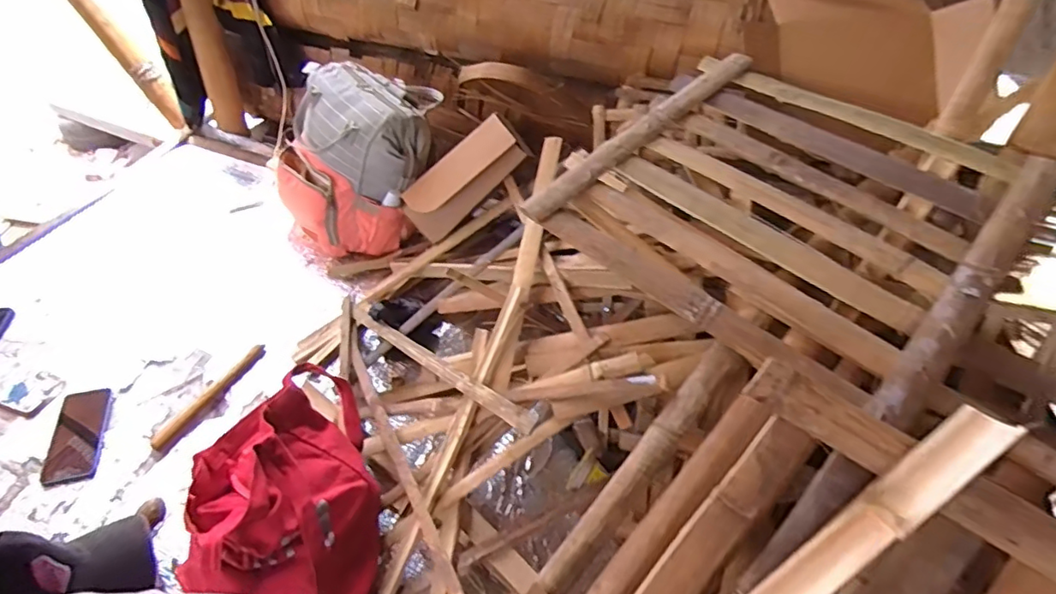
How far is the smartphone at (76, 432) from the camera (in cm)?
88.5
